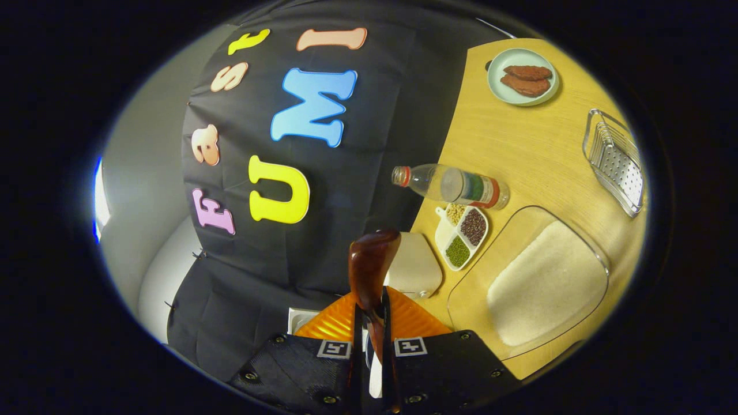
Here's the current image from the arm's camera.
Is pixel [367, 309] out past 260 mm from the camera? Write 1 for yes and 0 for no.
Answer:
0
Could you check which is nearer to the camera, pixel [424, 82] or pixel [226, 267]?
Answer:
pixel [424, 82]
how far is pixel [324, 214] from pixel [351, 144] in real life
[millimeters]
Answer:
360
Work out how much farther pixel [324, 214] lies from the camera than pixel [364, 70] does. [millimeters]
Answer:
337
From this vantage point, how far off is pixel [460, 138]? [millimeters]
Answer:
446
